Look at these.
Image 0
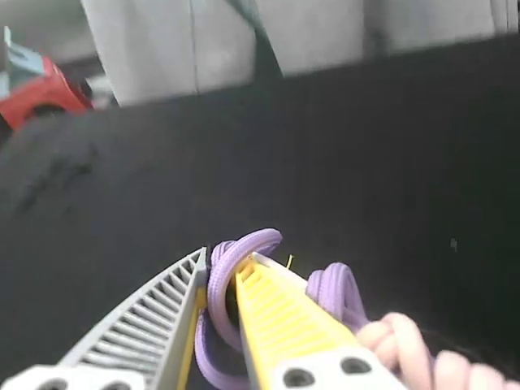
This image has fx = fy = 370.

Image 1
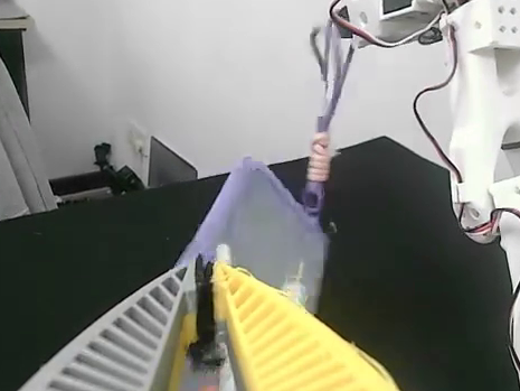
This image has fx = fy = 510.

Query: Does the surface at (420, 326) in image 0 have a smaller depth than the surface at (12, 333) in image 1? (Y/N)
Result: Y.
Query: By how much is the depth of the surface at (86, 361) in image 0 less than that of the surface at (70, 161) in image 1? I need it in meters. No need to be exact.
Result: 2.02 m.
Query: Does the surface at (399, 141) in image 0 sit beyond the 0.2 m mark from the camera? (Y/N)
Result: Y.
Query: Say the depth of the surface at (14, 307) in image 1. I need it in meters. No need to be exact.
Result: About 0.46 m.
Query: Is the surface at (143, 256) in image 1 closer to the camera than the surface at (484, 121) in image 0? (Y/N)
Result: N.
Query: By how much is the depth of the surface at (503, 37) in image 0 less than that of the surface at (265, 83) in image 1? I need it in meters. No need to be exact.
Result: 0.87 m.
